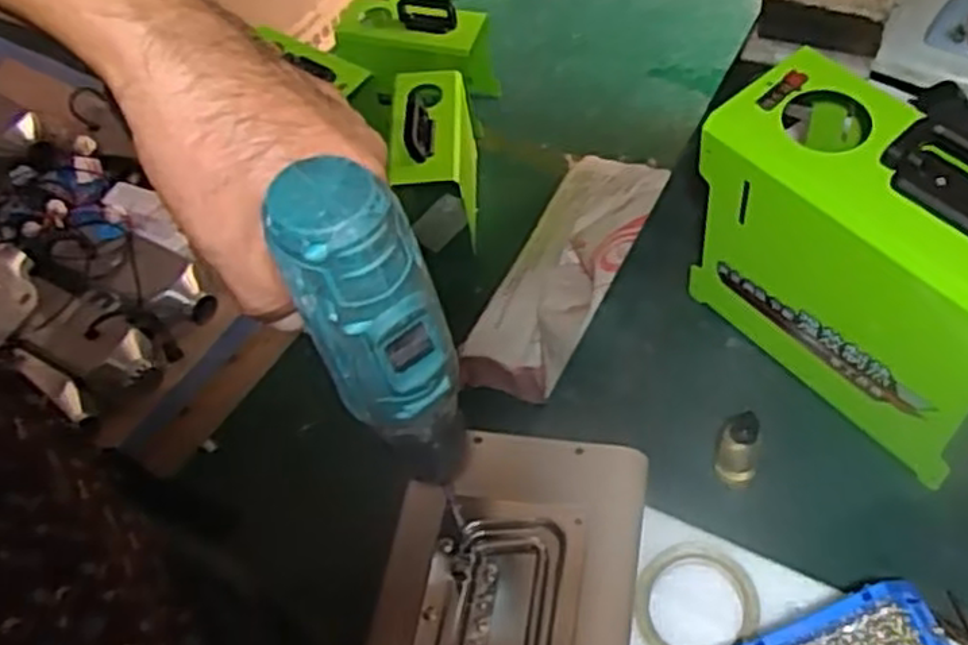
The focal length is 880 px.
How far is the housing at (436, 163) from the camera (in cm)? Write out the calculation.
Edges: (434, 70), (432, 249)
Physical span ≈ 36.7 cm
Span in the image = √((434 - 432)² + (249 - 70)²) = 179 px
Distance from the camera = focal length × physical span / span in the image = 880 × 36.7 / 179 = 180.4 cm
